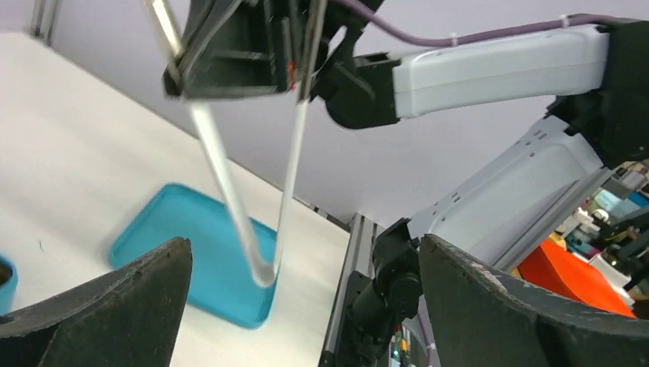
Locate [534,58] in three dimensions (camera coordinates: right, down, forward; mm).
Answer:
(184, -110, 352)

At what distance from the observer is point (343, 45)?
346mm

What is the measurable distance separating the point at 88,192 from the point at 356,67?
1.142 ft

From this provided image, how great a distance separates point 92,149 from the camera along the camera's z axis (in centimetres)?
52.7

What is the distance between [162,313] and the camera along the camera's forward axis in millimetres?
114

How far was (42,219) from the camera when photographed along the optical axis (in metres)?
0.391

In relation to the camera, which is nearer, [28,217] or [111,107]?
[28,217]

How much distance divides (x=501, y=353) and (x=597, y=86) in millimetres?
361

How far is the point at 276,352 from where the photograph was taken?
0.415 metres

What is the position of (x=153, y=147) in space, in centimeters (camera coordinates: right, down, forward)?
(-27.1, -5.7, 60.9)

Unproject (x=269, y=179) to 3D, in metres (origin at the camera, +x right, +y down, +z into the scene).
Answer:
(-0.115, -0.007, 0.810)

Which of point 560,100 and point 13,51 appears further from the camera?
point 13,51

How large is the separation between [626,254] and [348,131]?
111.8cm

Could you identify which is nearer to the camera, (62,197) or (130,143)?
(62,197)

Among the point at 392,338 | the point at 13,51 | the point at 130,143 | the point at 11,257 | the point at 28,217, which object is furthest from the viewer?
the point at 13,51

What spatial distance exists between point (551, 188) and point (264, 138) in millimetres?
526

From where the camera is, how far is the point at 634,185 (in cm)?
91.6

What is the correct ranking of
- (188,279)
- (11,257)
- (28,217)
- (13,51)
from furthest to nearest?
(13,51) → (28,217) → (11,257) → (188,279)

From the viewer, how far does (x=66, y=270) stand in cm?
36.0

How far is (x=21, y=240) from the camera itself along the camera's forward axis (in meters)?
0.359

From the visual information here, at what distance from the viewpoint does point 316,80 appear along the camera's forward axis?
1.155ft

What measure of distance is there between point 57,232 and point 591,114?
1.749 ft

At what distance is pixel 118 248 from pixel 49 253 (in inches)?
2.51
